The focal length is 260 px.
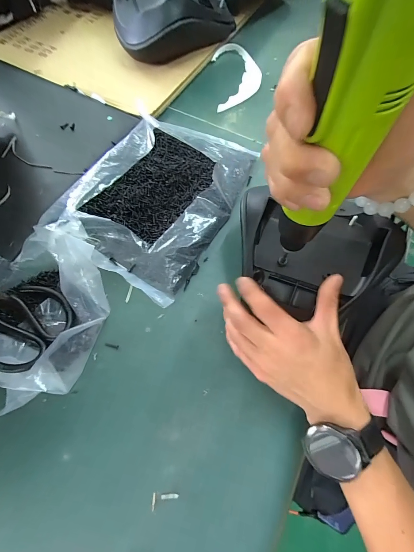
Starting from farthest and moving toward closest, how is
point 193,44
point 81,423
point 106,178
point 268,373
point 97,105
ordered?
point 193,44
point 97,105
point 106,178
point 81,423
point 268,373

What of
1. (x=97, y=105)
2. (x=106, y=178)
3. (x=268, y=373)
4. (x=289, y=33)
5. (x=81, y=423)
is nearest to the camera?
(x=268, y=373)

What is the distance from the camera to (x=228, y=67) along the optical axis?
1.790 feet

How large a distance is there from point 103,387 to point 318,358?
24.2 centimetres

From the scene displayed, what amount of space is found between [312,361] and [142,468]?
21.5cm

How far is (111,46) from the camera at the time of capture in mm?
547

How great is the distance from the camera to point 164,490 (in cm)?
27.2

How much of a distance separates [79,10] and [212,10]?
34.6 centimetres

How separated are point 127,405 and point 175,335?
0.318ft

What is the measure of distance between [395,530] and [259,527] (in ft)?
0.399

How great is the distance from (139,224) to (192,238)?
84 millimetres

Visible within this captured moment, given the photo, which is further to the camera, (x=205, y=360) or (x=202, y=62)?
(x=202, y=62)

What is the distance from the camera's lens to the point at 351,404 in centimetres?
23.6

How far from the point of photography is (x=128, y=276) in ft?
1.106

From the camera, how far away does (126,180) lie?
404mm

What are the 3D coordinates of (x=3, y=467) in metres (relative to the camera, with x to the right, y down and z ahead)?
(-0.218, 0.205, 0.280)

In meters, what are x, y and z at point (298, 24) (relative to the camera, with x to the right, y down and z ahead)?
(0.222, -0.609, 0.636)

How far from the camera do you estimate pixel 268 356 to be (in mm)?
254

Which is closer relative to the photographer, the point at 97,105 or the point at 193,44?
the point at 97,105

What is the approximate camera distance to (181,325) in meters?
0.341

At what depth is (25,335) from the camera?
12.11 inches

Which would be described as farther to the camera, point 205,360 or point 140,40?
point 140,40

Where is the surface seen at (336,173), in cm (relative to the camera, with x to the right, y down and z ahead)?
(6.6, -5.2, 13.3)
